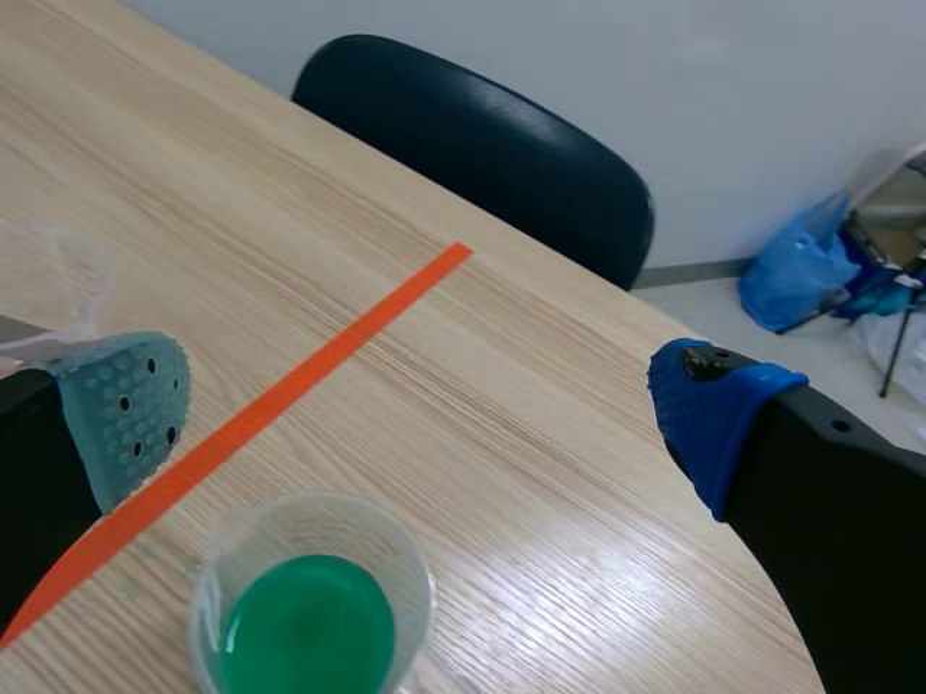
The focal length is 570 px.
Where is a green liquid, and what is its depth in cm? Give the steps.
Location: (310, 629)
Opposite edges: (227, 624), (392, 624)
Span in the image = 392 - 227 = 165 px
Physical span ≈ 7.8 cm
Depth = focal length · physical span / span in the image = 570 · 7.8 / 165 = 26.9 cm
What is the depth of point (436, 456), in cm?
37.6
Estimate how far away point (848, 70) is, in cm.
130.1
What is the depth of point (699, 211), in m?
1.528
